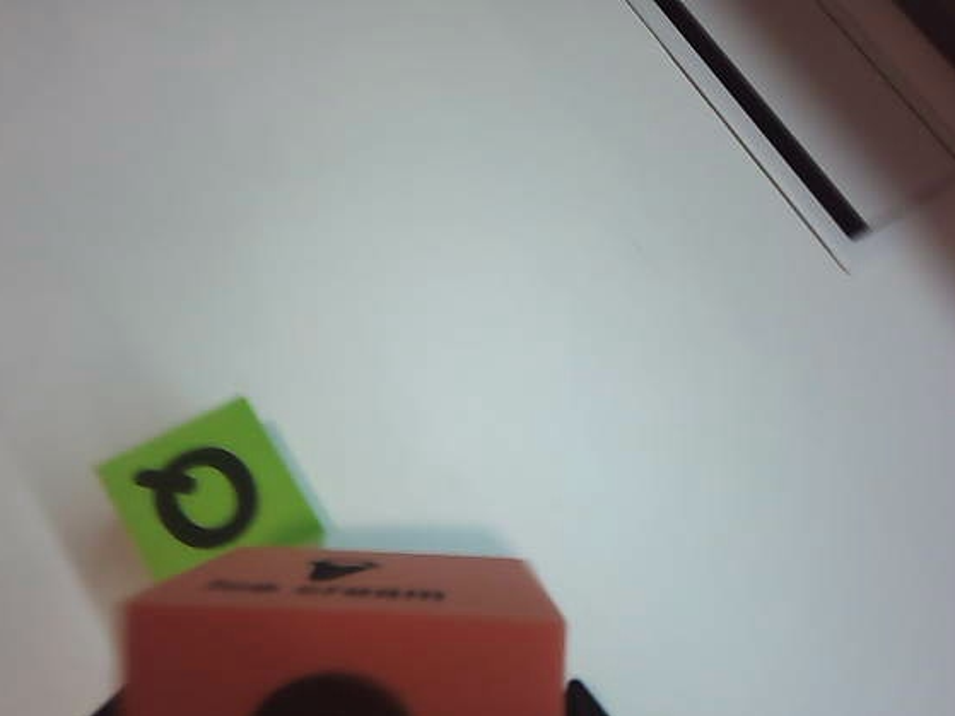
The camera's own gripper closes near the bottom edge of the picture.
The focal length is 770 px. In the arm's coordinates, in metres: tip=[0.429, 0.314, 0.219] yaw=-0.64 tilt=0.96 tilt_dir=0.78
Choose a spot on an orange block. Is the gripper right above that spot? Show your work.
Orange block: at (311, 684)
Spot straight below the gripper: (364, 710)
Offset right in the picture ≈ -0.007 m
Offset up in the picture ≈ 0.002 m
Picture right, in the arm's axes = (cos(yaw), sin(yaw)) = (cos(-0.64), sin(-0.64)) = (0.802, -0.597)
Picture up, in the arm's axes = (-sin(yaw), cos(yaw)) = (0.597, 0.802)
Move = offset right · picture right + offset up · picture up = -0.007 · (0.802, -0.597) + 0.002 · (0.597, 0.802) = (-0.004, 0.006) m
New position = tip + move = (0.429, 0.314) + (-0.004, 0.006) = (0.425, 0.320) m
Distance to move = √((-0.004)² + 0.006²) = 0.007 m
Lined up (within 0.02 m)? 0.007 < 0.02, so yes
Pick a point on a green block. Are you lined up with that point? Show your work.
Green block: at (209, 487)
Spot straight below the gripper: (364, 710)
Offset right in the picture ≈ -0.034 m
Offset up in the picture ≈ 0.064 m
Picture right, in the arm's axes = (cos(yaw), sin(yaw)) = (cos(-0.64), sin(-0.64)) = (0.802, -0.597)
Picture up, in the arm's axes = (-sin(yaw), cos(yaw)) = (0.597, 0.802)
Move = offset right · picture right + offset up · picture up = -0.034 · (0.802, -0.597) + 0.064 · (0.597, 0.802) = (0.011, 0.072) m
New position = tip + move = (0.429, 0.314) + (0.011, 0.072) = (0.440, 0.386) m
Distance to move = √(0.011² + 0.072²) = 0.073 m
Lined up (within 0.02 m)? 0.073 ≥ 0.02, so no
